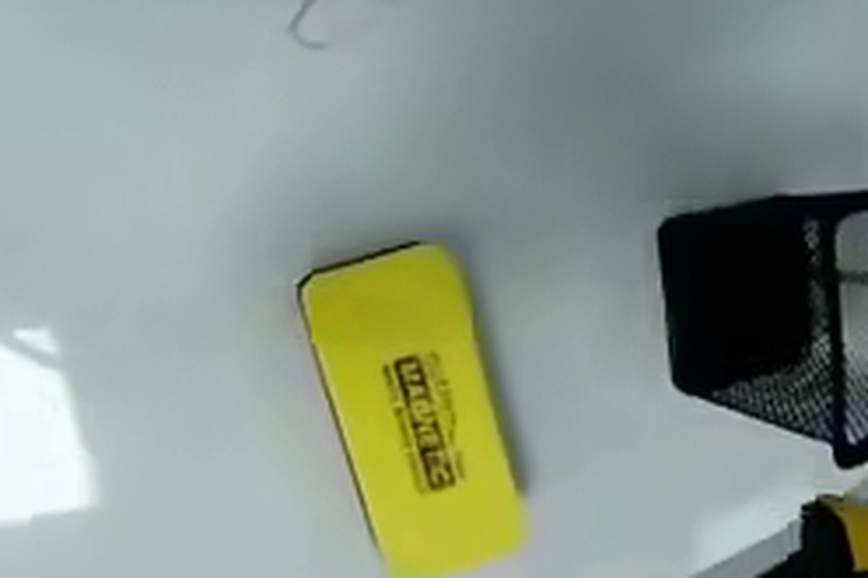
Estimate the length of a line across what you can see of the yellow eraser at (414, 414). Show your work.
Real size ≈ 4.9 cm
Edges: (341, 435), (489, 393)
Size in the image = √((489 − 341)² + (435 − 393)²) = 154 px
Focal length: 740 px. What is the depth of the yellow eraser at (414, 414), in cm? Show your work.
Distance = focal length × real size / size in the image = 740 × 4.9 / 154 = 23.5 cm
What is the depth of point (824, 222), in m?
0.177
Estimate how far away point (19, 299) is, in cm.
22.8
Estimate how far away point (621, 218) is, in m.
0.268
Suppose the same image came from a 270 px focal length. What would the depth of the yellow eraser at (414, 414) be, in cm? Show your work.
Distance = focal length × real size / size in the image = 270 × 4.9 / 154 = 8.6 cm
